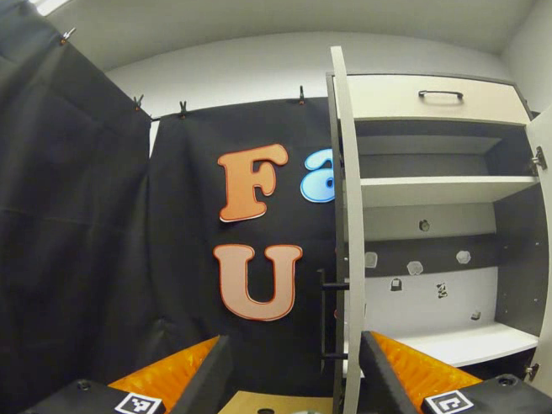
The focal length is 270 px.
Depth to point (522, 204), please. [centimeters] Digits only.
=> 48.3
Now determine: point (497, 91) or point (416, 275), which is farther from the camera?
=> point (416, 275)
Give me the direct distance from point (416, 275) to point (111, 111). [centimeters] Digits only.
=> 120.4
What's the length of the vector from point (417, 57) to point (224, 322) (centimeters)? Digits only.
=> 231.6
What's the depth of point (224, 322) in this frame (centimeters)? Digits only.
=> 88.8
